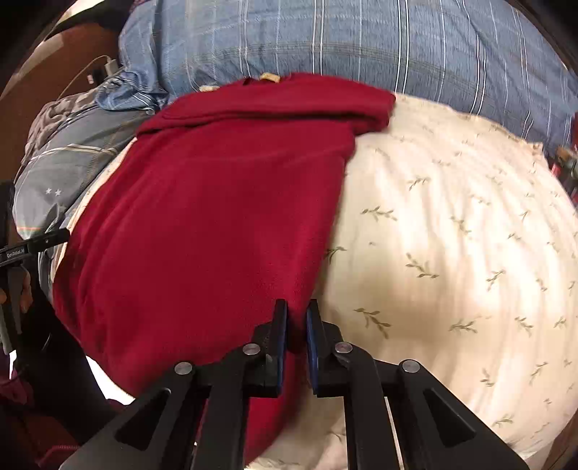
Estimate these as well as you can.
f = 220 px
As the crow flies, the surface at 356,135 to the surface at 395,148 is 4 centimetres.
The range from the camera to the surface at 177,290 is 14 centimetres.
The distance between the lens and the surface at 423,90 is 27 centimetres.
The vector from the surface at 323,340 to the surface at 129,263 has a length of 17 centimetres.
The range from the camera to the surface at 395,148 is 19 centimetres.
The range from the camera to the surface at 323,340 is 8 centimetres.
